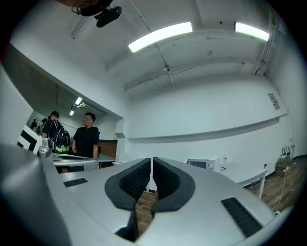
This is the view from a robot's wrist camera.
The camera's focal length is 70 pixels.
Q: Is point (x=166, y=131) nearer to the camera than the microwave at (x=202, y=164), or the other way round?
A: The microwave at (x=202, y=164)
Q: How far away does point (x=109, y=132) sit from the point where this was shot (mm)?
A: 2751 mm
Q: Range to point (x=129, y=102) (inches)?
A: 105.8 in
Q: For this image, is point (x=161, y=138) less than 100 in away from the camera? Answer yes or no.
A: Yes
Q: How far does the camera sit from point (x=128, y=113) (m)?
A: 2.525 m
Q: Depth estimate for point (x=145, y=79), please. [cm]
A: 211.5 cm
